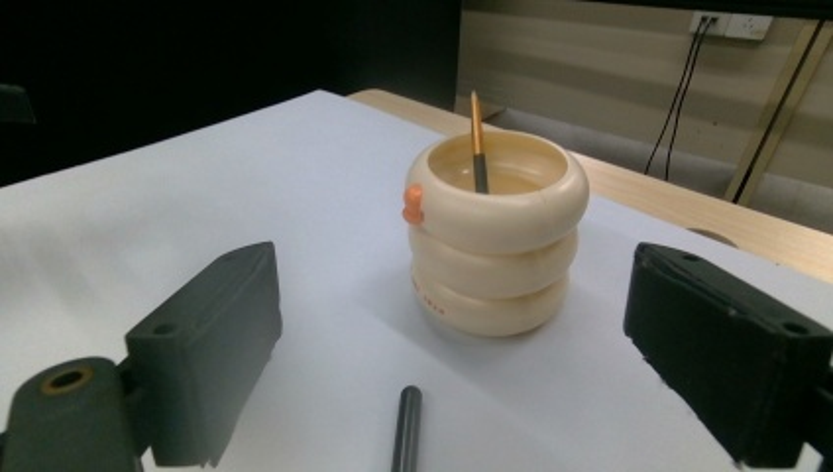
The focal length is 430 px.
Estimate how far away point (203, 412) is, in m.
0.07
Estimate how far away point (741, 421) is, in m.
0.07
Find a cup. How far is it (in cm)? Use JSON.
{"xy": [492, 235], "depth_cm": 20.9}
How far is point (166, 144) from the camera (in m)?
0.52
